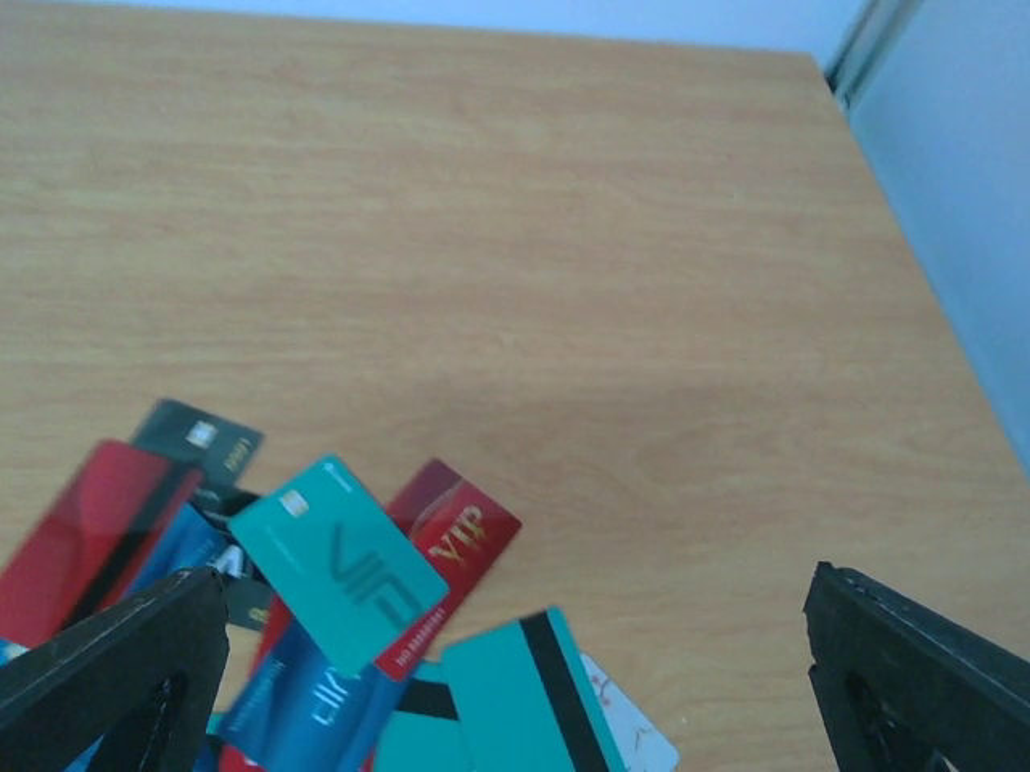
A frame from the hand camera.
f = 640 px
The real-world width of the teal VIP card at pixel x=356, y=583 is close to 2.1 inches.
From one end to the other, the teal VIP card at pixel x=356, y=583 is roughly 3.3 inches.
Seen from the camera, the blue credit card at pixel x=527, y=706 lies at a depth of 9.7 inches.
